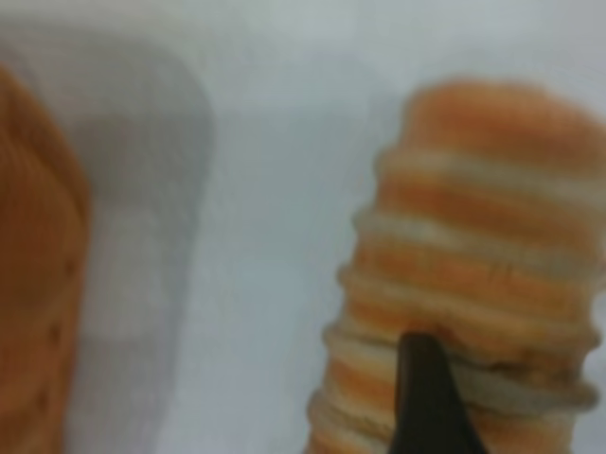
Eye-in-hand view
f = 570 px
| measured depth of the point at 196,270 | 6.8 inches |
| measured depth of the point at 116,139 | 7.0 inches |
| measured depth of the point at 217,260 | 6.7 inches |
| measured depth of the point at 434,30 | 6.4 inches |
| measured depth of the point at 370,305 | 5.2 inches |
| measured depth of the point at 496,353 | 4.7 inches |
